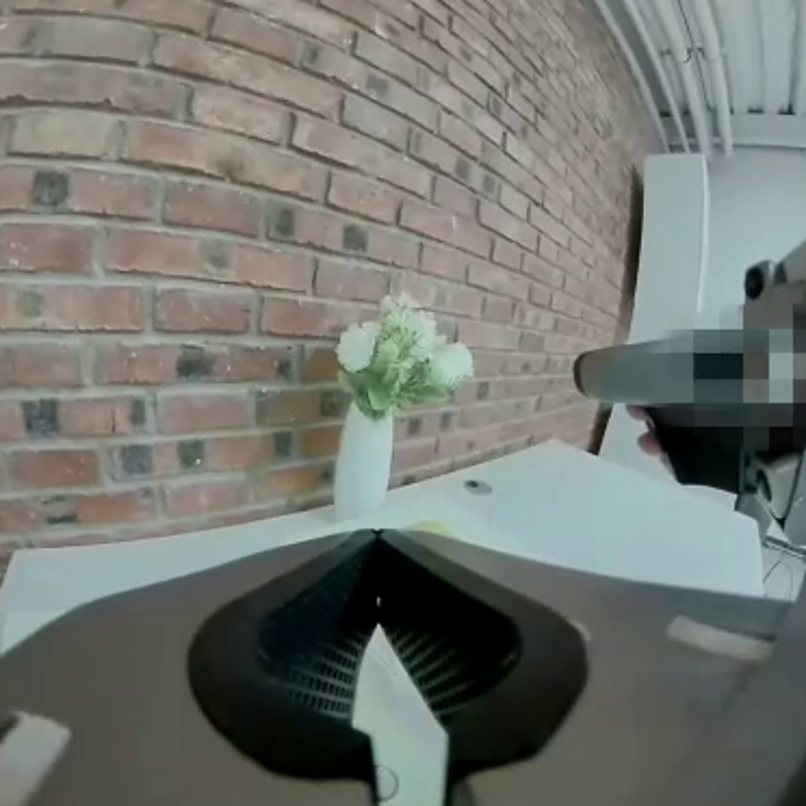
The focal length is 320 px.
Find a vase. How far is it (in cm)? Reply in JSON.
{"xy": [367, 440], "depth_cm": 41.6}
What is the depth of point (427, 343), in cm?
33.8
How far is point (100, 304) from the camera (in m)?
0.270
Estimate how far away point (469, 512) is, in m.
0.532
